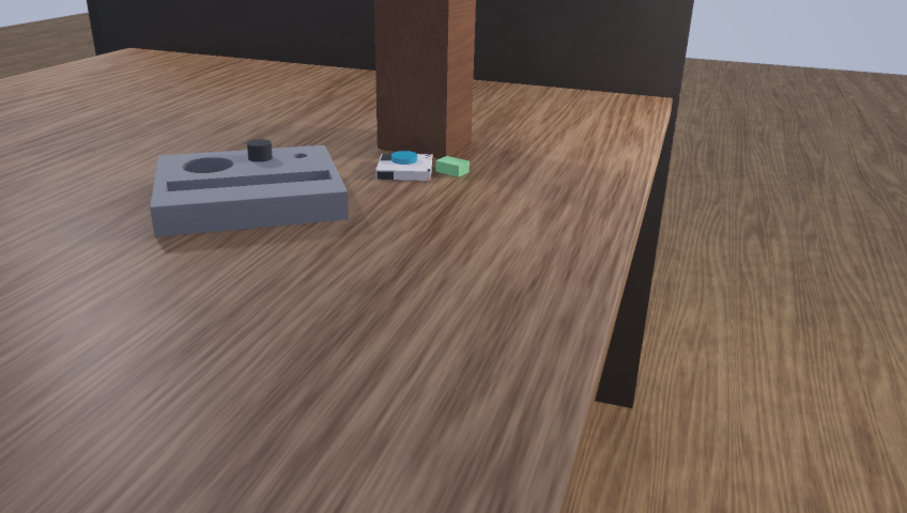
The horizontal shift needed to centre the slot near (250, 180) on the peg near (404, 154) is 0.20 meters.
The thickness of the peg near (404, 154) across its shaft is 0.03 meters.
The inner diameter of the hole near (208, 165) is 0.05 meters.
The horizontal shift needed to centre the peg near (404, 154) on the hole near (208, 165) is 0.22 meters.
